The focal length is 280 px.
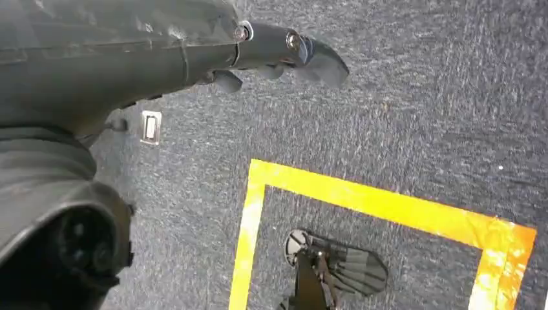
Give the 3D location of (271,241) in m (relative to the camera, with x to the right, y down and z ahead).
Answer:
(-0.004, 0.218, 0.718)

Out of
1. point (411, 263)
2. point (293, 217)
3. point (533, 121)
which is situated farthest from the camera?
point (293, 217)

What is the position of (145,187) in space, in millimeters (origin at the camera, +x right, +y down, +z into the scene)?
(-480, 116, 1049)

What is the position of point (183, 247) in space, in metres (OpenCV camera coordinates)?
(-0.295, 0.298, 0.924)

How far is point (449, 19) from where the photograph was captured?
49.1 centimetres

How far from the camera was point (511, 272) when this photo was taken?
1.449ft

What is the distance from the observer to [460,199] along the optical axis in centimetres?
48.1

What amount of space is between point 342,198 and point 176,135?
601 millimetres

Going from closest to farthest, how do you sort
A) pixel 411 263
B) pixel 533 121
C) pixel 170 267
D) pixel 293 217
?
pixel 533 121 → pixel 411 263 → pixel 293 217 → pixel 170 267

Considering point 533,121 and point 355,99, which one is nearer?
point 533,121

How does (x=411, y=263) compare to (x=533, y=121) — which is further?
(x=411, y=263)

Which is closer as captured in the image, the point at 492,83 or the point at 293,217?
the point at 492,83

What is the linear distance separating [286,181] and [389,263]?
28.3cm

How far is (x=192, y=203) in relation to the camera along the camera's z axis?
89.7 centimetres

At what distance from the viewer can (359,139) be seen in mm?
582

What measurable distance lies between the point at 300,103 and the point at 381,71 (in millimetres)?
191

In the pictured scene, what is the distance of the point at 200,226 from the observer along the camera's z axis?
34.51 inches

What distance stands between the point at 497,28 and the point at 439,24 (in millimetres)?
85

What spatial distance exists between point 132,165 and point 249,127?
24.01 inches

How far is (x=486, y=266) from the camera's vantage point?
459mm

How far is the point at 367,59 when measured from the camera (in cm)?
57.2

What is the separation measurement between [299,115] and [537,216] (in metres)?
0.458

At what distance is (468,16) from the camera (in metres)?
0.476
